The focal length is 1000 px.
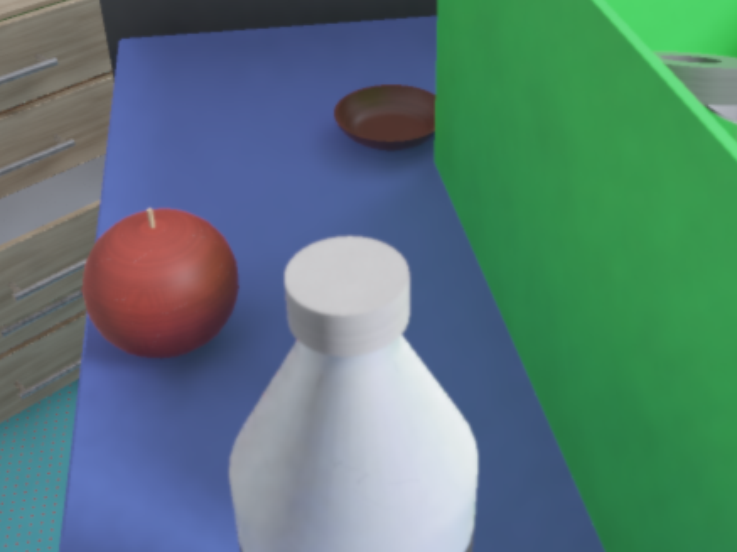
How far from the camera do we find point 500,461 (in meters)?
0.48

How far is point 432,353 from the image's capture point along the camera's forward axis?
0.53 m

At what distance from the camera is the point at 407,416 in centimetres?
25.5

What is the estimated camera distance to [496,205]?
0.53 metres

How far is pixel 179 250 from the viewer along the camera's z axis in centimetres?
49.5

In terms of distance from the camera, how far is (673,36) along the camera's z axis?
2.115 ft

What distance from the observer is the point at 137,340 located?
500 mm

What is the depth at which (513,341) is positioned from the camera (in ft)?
1.76

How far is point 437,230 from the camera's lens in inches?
24.31
